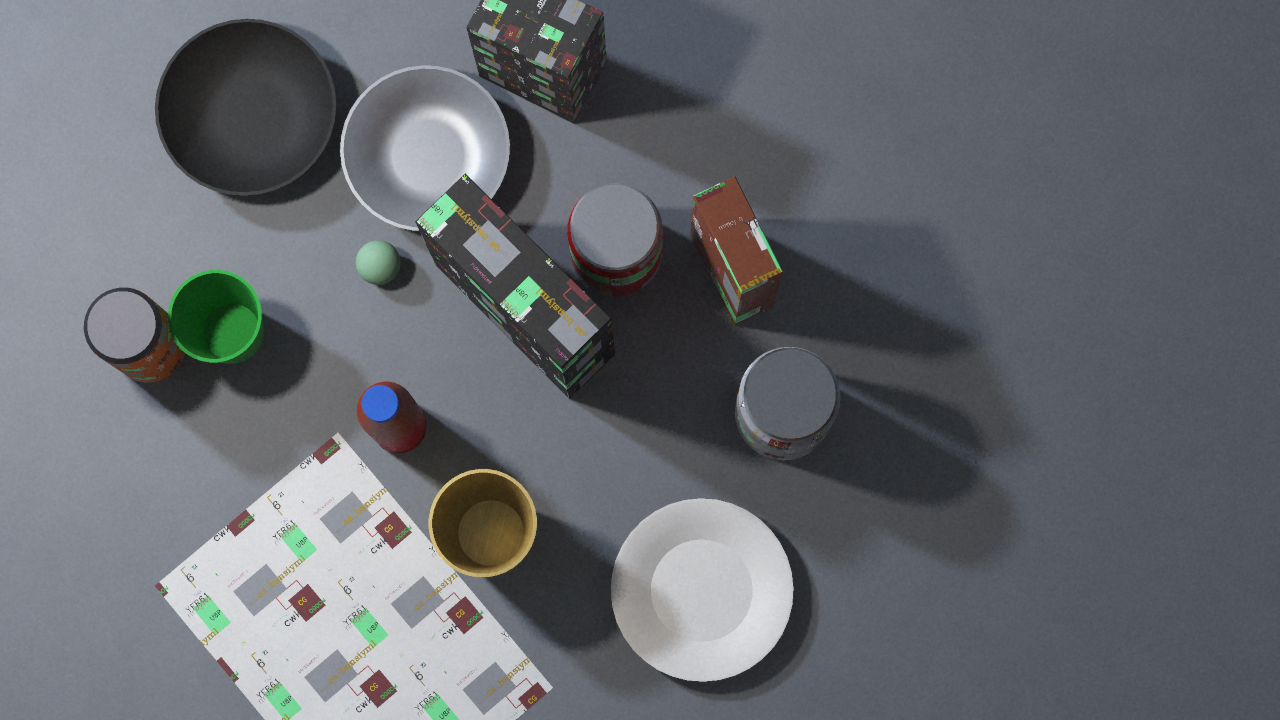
The z-distance from the camera to the surface at 217,535 is 2.19 meters.
The distance from the camera to the cup at 216,317 is 2.21 meters.
The surface at 193,120 lies at roughly 2.23 meters from the camera.
The estimated distance from the surface at 303,16 to the cup at 216,317 is 0.29 meters.
